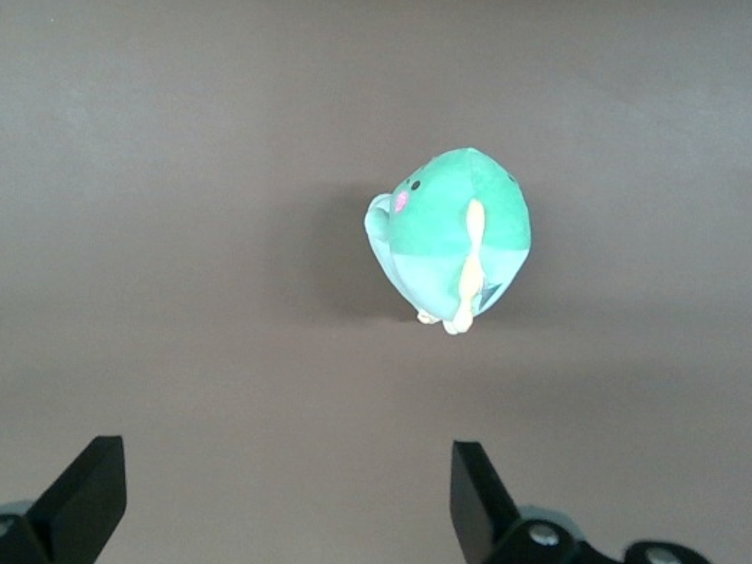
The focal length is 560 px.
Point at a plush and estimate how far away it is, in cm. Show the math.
Position in the image: (449, 235)
Endpoints: (414, 173), (498, 299)
Apparent size = √((498 - 414)² + (299 - 173)²) = 151 px
Physical size ≈ 10.9 cm
Distance from the camera = focal length × physical size / apparent size = 560 × 10.9 / 151 = 40.4 cm
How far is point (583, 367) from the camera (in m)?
0.56
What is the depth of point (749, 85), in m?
0.54
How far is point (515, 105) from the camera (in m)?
0.54
